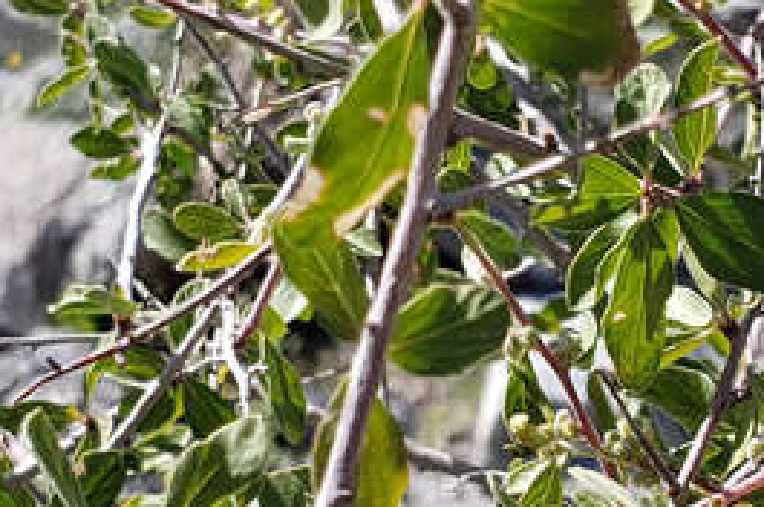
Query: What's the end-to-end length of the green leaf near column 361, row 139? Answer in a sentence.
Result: Measured along its longest side, the green leaf near column 361, row 139 is about 1.3 inches.
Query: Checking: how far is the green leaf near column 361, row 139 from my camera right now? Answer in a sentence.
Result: The green leaf near column 361, row 139 has a depth from the camera of 9.8 inches.
